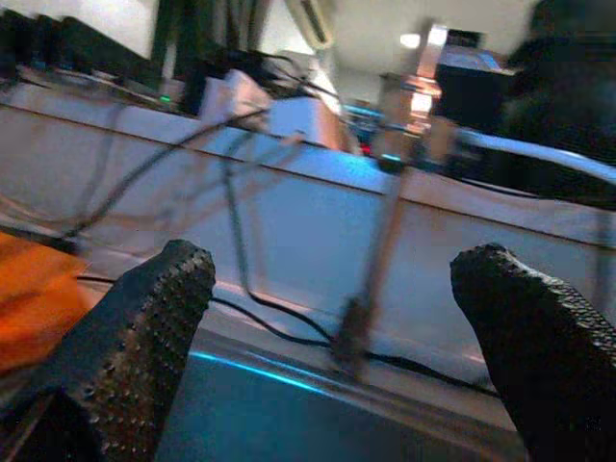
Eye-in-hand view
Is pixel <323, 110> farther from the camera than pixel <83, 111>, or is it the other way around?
Pixel <83, 111>

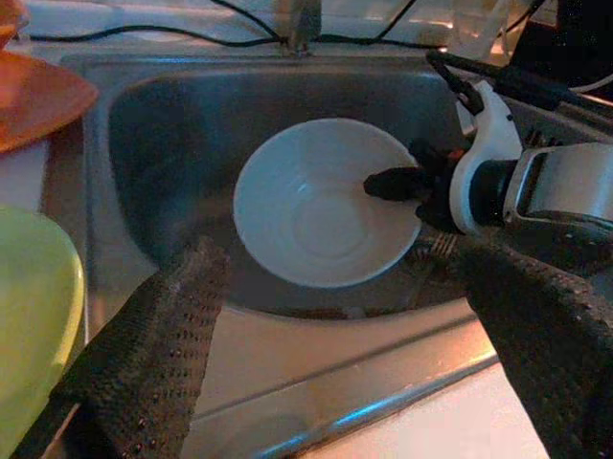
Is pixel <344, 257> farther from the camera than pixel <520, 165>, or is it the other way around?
Pixel <344, 257>

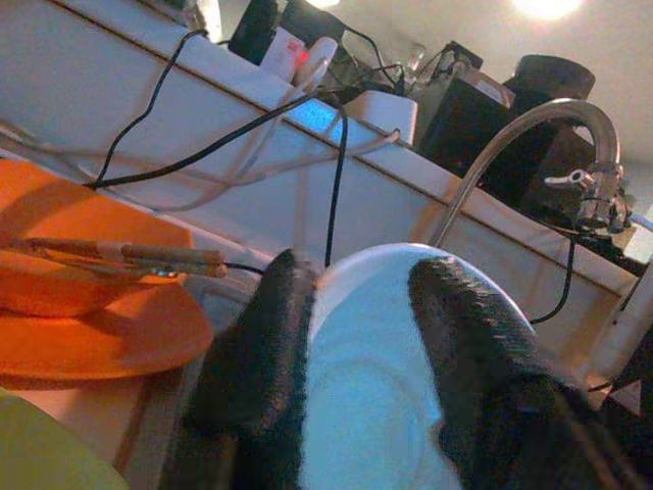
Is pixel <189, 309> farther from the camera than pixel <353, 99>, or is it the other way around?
Pixel <353, 99>

